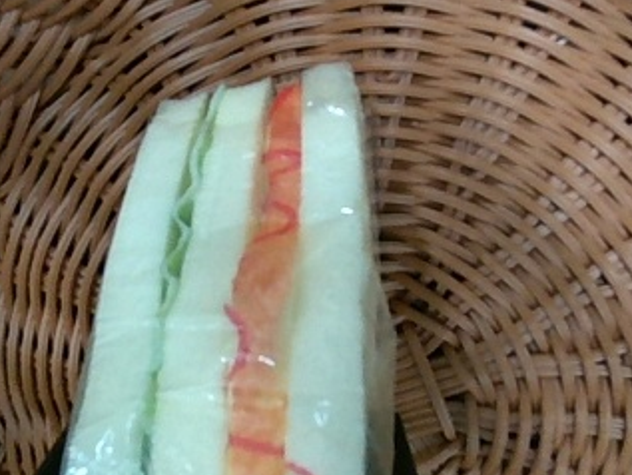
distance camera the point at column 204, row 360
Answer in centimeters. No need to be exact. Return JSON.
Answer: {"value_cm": 12}
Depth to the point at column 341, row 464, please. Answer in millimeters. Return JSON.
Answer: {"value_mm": 115}
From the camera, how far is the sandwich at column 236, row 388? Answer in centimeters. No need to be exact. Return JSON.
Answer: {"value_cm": 12}
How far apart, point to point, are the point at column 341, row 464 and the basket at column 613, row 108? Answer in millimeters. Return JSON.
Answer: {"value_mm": 103}
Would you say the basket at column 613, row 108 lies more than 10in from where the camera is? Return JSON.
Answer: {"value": false}
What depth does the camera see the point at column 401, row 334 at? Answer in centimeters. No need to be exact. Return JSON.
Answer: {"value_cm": 19}
